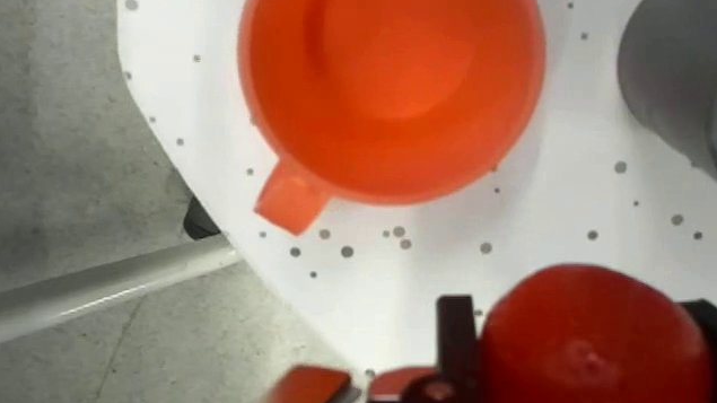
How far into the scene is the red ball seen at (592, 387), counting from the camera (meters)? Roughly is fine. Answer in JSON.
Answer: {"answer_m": 0.13}
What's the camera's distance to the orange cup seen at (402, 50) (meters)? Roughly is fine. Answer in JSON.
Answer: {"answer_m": 0.20}
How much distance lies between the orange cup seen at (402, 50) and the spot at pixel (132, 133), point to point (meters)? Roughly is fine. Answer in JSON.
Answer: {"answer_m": 0.63}
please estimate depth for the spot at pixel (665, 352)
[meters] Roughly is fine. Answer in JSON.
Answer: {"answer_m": 0.13}
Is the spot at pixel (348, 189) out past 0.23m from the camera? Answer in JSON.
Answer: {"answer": false}
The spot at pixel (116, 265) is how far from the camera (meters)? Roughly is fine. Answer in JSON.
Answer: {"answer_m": 0.68}
